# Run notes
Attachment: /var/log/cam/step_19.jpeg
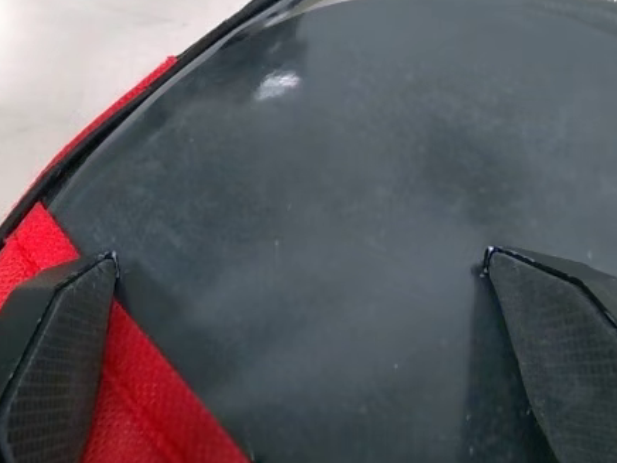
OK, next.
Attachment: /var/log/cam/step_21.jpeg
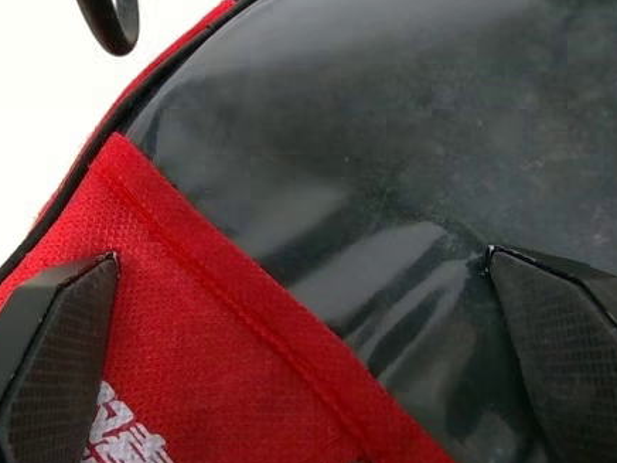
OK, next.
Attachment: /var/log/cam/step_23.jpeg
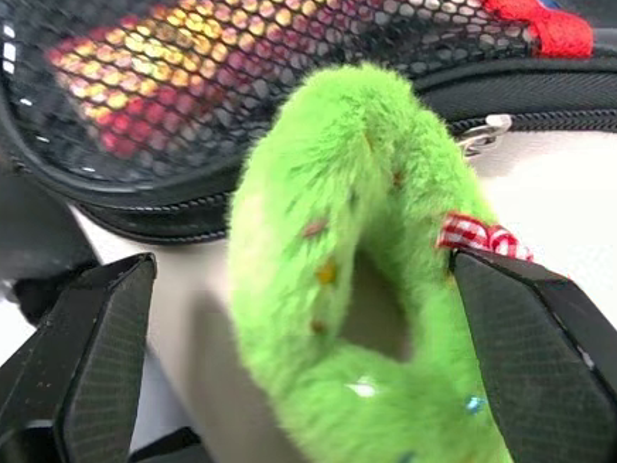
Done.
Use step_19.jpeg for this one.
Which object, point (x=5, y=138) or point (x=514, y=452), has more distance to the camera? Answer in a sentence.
That's point (x=5, y=138).

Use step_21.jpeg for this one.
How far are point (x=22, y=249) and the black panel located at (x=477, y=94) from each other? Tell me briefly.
Looks like 9.7 centimetres.

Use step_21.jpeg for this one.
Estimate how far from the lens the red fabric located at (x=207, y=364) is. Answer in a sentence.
The red fabric located at (x=207, y=364) sits about 9.7 centimetres away.

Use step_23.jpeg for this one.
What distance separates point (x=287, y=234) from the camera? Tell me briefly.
8.8 centimetres, roughly.

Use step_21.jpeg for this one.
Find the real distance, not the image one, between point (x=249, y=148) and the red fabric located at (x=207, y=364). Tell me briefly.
~4.2 centimetres

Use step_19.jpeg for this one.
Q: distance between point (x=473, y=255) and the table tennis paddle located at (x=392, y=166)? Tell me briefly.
roughly 2.4 centimetres

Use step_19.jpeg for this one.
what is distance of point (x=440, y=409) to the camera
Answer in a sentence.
Point (x=440, y=409) sits about 9.6 centimetres away.

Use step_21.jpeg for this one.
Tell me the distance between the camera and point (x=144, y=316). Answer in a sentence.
The camera is 10.0 centimetres from point (x=144, y=316).

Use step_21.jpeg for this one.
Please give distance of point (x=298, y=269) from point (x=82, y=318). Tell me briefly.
Close to 3.8 centimetres.

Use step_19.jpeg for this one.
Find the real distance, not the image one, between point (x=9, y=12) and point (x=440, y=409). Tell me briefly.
15.8 centimetres or so.

